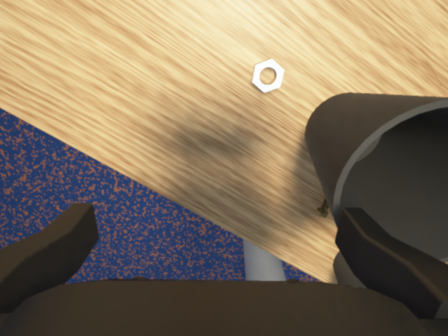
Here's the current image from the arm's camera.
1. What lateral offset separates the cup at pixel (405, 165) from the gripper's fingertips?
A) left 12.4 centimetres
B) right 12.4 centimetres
B) right 12.4 centimetres
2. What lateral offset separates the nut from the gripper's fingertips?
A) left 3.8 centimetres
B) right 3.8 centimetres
B) right 3.8 centimetres
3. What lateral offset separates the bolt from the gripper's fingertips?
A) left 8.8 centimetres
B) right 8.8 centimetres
B) right 8.8 centimetres
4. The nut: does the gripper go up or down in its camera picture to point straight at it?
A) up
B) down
A) up
